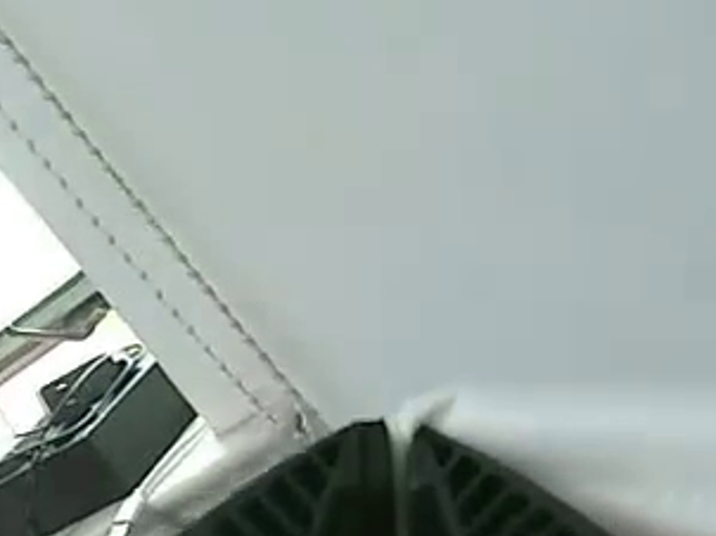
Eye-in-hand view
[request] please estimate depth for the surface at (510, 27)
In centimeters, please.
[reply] approx. 42.1cm
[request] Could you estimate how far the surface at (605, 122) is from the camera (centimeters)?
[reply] approx. 42.1cm
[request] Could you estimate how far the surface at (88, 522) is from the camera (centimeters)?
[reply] approx. 56.2cm
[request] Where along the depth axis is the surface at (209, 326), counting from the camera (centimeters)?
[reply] approx. 48.2cm
